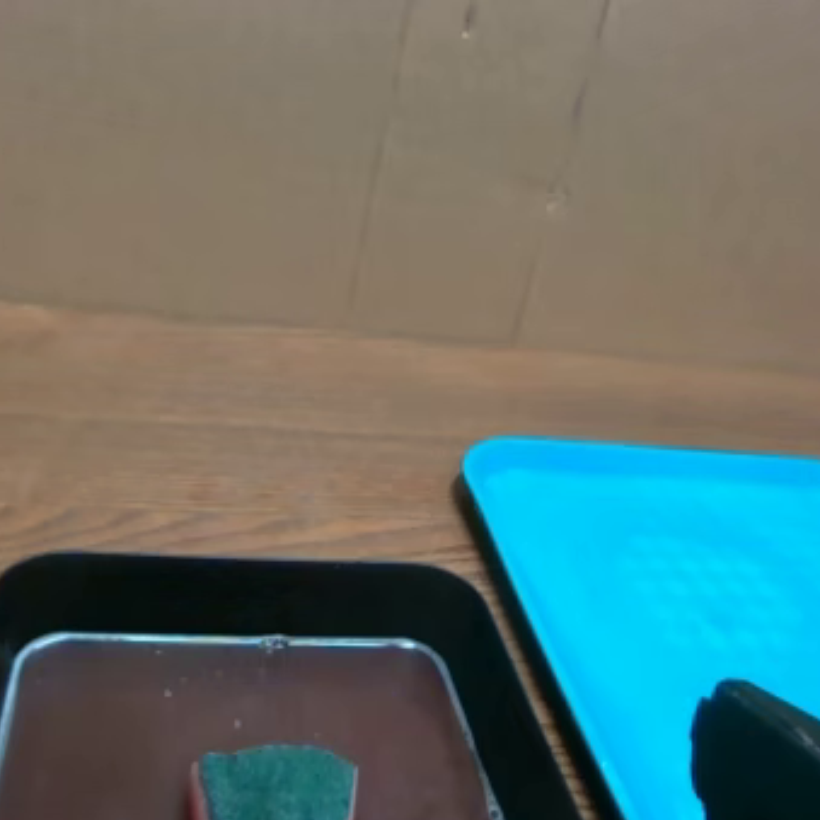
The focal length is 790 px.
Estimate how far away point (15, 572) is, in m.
0.286
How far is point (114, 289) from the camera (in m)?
0.592
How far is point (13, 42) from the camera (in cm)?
50.0
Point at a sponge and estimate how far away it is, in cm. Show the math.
Location: (274, 794)
Opposite edges: (192, 807), (354, 807)
Size in pixels = 354 - 192 = 162 px
Real size ≈ 5.0 cm
Depth = focal length × real size / size in pixels = 790 × 5.0 / 162 = 24.4 cm
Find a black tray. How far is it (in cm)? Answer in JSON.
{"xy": [90, 593], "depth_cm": 30.5}
